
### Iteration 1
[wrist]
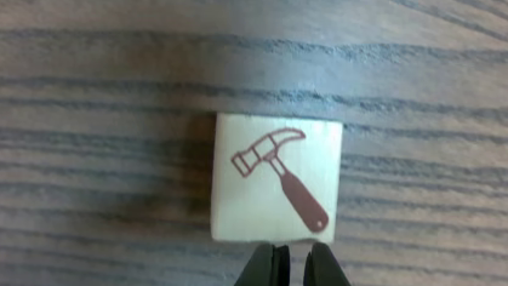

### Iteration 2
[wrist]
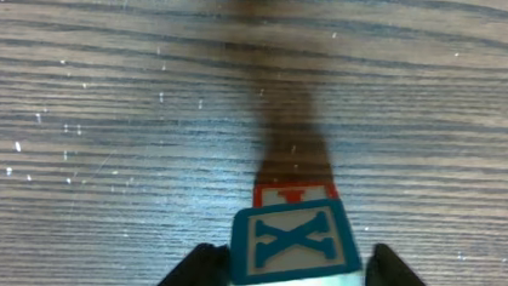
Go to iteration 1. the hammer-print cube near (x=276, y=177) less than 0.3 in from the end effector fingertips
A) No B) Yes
A) No
